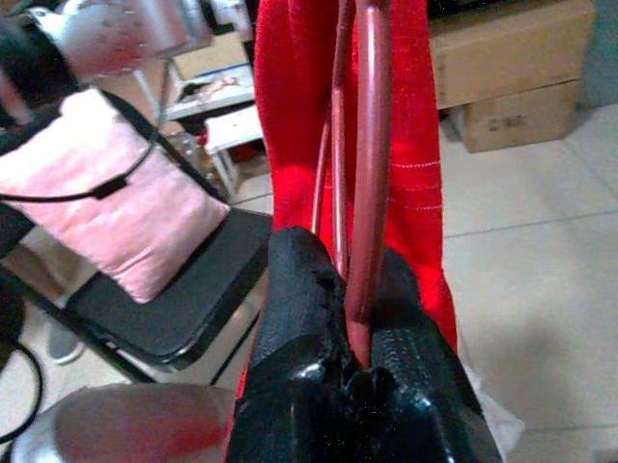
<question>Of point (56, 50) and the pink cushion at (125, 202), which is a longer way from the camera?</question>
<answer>The pink cushion at (125, 202)</answer>
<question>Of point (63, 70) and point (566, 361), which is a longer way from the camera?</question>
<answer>Point (566, 361)</answer>
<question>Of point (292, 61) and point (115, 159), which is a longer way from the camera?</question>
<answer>Point (115, 159)</answer>
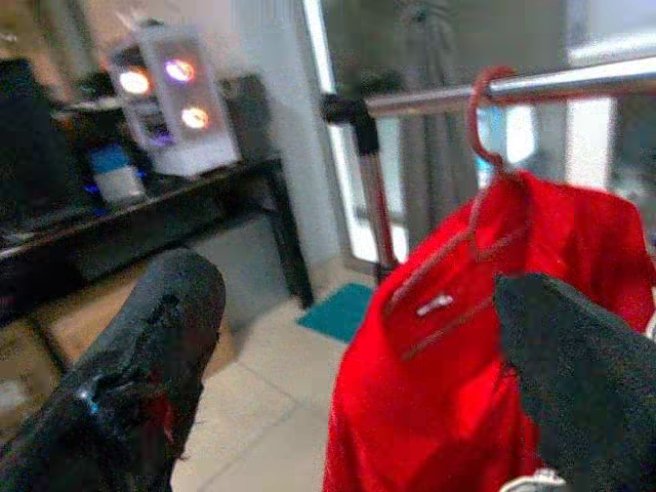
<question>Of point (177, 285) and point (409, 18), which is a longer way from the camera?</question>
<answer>Point (409, 18)</answer>
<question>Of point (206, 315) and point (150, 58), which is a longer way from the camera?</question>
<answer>Point (150, 58)</answer>
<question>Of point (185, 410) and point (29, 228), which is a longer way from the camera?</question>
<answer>Point (29, 228)</answer>
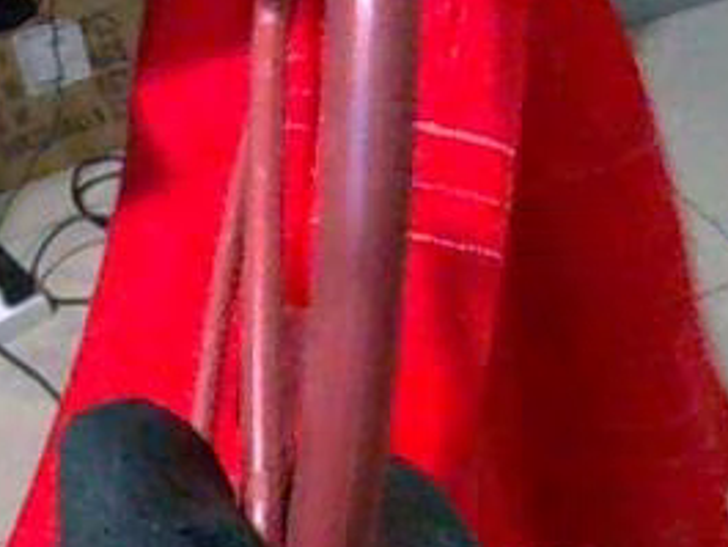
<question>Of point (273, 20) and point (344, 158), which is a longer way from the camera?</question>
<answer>Point (273, 20)</answer>
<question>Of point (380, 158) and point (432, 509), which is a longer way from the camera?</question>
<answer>Point (432, 509)</answer>
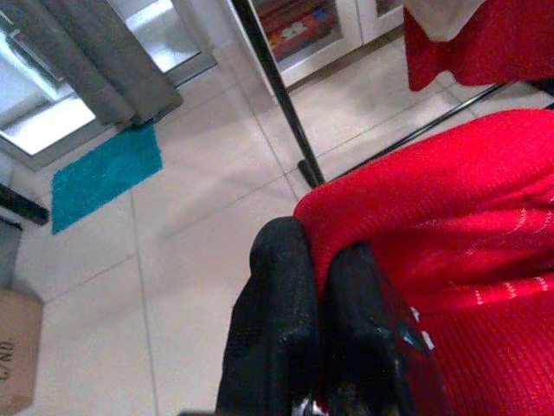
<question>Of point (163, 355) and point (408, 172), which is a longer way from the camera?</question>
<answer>Point (163, 355)</answer>
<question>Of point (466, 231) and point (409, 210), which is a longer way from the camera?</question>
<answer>Point (466, 231)</answer>
